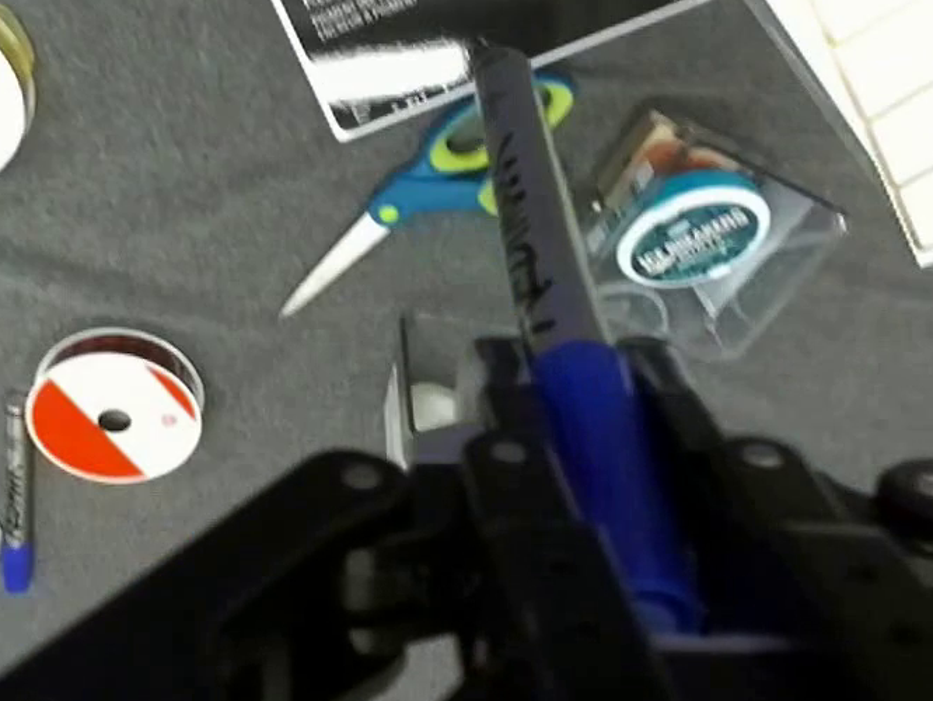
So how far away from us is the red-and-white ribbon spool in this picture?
61.4 centimetres.
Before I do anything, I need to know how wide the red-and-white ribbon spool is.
10.3 centimetres.
